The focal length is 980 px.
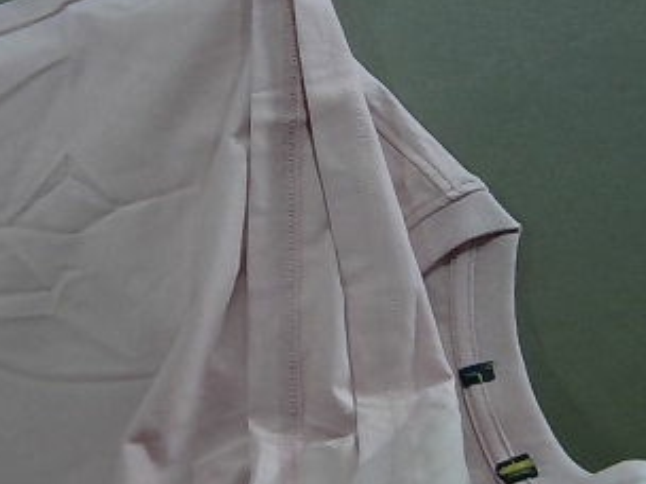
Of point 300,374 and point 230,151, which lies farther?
point 230,151

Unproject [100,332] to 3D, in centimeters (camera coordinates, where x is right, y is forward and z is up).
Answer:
(-8.6, 38.0, -3.5)

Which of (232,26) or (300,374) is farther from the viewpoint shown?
(232,26)

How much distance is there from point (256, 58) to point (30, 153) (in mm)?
100

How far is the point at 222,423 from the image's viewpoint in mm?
368

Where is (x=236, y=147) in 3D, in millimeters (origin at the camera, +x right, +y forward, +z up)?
(-34, 392, 38)

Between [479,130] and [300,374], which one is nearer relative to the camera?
[300,374]

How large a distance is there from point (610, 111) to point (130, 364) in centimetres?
21.2

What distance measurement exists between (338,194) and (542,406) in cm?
11.1

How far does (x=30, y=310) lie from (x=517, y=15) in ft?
0.749

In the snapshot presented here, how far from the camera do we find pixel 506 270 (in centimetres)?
37.6

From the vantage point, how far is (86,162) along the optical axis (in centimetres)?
39.8

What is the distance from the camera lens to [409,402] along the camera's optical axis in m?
0.356

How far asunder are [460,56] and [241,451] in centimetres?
18.0

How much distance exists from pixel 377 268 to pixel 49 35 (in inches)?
6.71

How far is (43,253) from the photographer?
38.9cm

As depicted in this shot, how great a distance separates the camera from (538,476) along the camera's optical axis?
355 millimetres

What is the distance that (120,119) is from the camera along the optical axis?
0.400 metres

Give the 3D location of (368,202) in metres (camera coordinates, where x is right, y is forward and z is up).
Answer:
(0.017, 0.376, 0.015)

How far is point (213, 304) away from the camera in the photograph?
380 millimetres

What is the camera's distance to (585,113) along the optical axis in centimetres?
39.1
